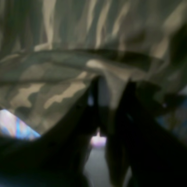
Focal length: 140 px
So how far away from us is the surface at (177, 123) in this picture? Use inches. 5.7 inches
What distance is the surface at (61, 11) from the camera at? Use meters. 0.155 meters
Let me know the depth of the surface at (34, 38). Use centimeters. 16.9 centimeters
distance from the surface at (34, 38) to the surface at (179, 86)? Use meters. 0.167 meters
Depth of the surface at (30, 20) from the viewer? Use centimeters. 16.4 centimeters
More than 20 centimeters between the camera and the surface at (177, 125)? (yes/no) no
